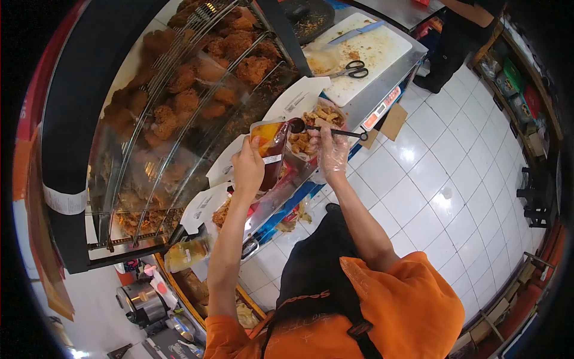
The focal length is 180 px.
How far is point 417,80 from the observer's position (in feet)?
3.997

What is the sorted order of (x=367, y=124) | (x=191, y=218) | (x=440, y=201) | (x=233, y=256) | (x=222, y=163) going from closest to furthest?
(x=233, y=256) → (x=222, y=163) → (x=191, y=218) → (x=367, y=124) → (x=440, y=201)

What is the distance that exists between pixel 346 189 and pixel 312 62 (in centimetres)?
49.9

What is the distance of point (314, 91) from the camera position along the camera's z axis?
494 mm

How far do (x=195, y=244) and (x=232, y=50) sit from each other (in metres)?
0.719

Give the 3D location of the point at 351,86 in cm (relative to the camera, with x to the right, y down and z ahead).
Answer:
(20.0, -31.9, 54.1)

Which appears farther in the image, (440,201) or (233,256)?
(440,201)

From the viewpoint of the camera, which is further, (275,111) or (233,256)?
(275,111)

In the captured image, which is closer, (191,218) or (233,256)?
(233,256)

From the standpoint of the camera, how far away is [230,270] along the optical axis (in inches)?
13.69

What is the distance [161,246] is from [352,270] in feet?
2.503

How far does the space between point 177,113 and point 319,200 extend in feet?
3.998

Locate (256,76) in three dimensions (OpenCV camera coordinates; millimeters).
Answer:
(-91, -266, 407)

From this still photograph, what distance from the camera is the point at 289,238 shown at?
1599 millimetres

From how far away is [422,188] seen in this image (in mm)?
1187

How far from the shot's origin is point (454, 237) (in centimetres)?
105.5

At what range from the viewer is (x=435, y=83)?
1061 millimetres

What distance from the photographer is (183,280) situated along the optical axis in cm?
135.7

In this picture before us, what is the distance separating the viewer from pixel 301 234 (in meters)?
1.546

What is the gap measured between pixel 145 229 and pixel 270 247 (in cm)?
120.0

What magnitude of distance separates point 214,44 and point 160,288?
1.434 m

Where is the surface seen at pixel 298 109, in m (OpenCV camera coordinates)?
(0.017, -0.214, 0.524)

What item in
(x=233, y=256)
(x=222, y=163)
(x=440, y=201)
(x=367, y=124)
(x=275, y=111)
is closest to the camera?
(x=233, y=256)
